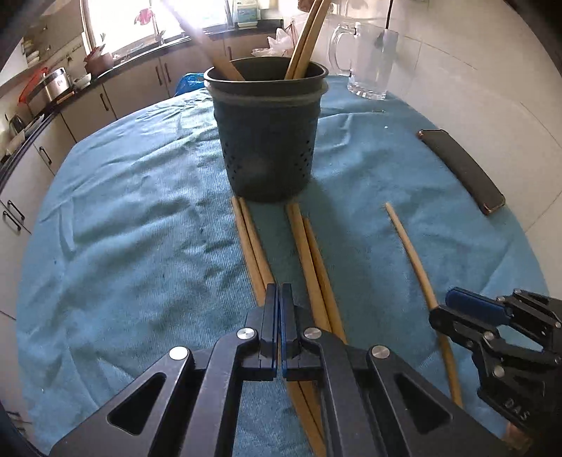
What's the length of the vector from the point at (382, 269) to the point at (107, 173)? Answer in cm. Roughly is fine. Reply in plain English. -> The estimated distance from the point at (107, 173) to the point at (382, 269) is 33 cm.
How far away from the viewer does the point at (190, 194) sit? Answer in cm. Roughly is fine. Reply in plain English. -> The point at (190, 194) has a depth from the camera of 18 cm.
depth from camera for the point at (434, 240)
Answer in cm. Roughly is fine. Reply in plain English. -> The scene depth at the point at (434, 240) is 16 cm.
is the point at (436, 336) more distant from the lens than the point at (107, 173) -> no
